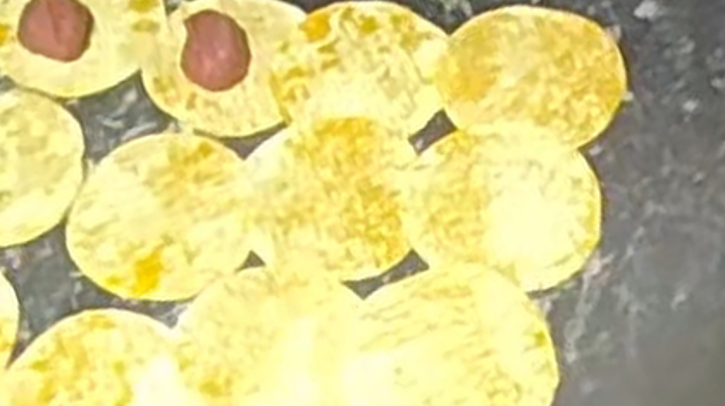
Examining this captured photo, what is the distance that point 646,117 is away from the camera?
614 mm

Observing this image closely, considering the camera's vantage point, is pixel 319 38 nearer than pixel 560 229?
No

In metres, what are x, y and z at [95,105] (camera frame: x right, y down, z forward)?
(-0.124, -0.045, 0.628)

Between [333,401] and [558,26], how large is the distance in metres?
0.216

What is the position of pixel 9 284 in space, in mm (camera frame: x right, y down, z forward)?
(-151, 35, 577)

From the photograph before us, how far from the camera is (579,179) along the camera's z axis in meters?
0.596

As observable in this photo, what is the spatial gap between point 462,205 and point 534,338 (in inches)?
2.79

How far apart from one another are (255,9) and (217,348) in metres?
0.181

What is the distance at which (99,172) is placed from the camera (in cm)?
60.6

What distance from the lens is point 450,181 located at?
0.598m

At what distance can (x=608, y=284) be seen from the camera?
569mm

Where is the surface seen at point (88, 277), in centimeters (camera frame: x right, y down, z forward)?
(-11.7, 3.2, 57.8)

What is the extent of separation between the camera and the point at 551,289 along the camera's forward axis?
0.568 m

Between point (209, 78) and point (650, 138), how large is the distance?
0.199 metres

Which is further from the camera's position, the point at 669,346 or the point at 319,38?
the point at 319,38

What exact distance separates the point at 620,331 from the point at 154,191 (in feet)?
0.684

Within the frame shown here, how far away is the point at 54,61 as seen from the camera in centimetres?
63.9

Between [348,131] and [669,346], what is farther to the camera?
[348,131]

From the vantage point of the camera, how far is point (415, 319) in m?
0.562

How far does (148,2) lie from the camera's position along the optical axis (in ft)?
2.160

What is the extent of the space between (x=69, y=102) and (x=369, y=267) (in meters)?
0.166
